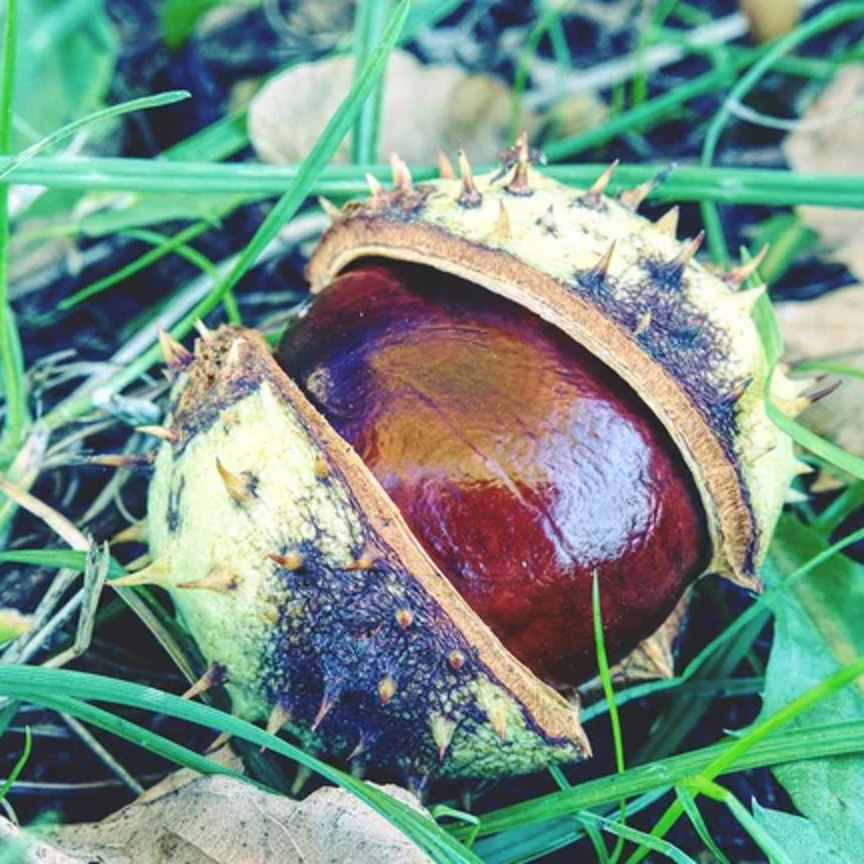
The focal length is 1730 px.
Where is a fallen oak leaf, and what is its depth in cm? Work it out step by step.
Pixel: (403, 111)
Edges: (249, 111), (533, 125)
Apparent size = √((533 − 249)² + (125 − 111)²) = 284 px
Physical size ≈ 3.3 cm
Depth = focal length × physical size / apparent size = 1730 × 3.3 / 284 = 20.1 cm
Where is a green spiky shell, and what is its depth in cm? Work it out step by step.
Pixel: (347, 543)
Edges: (221, 675), (689, 261)
Apparent size = √((689 − 221)² + (675 − 261)²) = 625 px
Physical size ≈ 4.9 cm
Depth = focal length × physical size / apparent size = 1730 × 4.9 / 625 = 13.6 cm
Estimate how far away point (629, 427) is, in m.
0.14
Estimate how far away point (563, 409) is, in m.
0.14
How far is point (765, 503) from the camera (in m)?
0.14
